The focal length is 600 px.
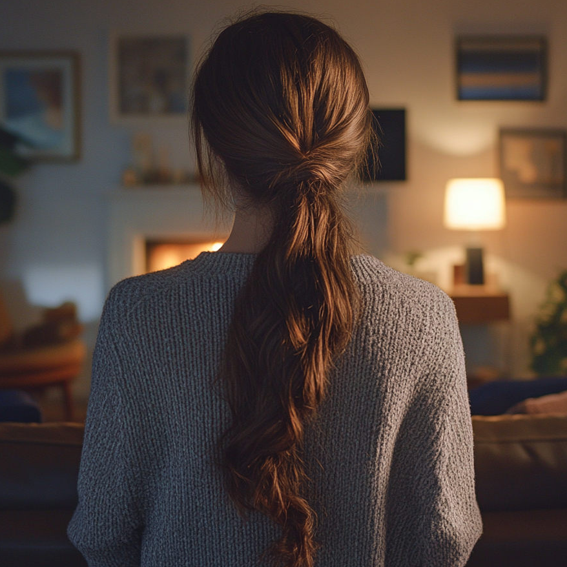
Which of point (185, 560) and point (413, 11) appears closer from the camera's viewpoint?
point (185, 560)

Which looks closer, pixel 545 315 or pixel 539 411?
pixel 539 411

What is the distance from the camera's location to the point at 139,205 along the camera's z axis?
393 cm

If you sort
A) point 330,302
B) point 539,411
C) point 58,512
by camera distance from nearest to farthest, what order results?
point 330,302 → point 58,512 → point 539,411

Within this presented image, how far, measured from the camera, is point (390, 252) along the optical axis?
4.07 meters

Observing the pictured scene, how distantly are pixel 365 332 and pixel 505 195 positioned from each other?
12.3 feet

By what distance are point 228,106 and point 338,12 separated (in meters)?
3.75

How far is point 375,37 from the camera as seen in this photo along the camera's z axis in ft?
13.1

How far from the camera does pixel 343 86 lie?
620 mm

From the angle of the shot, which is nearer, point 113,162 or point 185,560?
point 185,560

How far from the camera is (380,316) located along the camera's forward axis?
62 centimetres

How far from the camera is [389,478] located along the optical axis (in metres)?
0.69

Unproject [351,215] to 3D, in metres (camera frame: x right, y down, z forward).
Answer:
(0.09, -0.09, 0.76)

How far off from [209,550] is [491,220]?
10.8 ft

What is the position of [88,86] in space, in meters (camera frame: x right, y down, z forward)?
(-1.28, -1.29, 3.96)

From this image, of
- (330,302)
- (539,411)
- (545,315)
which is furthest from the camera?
(545,315)

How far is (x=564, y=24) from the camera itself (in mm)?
3984

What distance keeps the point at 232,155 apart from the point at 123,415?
29 cm

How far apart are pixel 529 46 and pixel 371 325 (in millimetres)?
4030

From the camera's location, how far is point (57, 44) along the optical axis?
3.94m

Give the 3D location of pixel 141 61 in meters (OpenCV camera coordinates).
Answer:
(-0.93, -1.45, 3.93)

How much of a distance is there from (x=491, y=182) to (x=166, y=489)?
3.38 m

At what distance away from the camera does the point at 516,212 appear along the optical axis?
13.3 ft
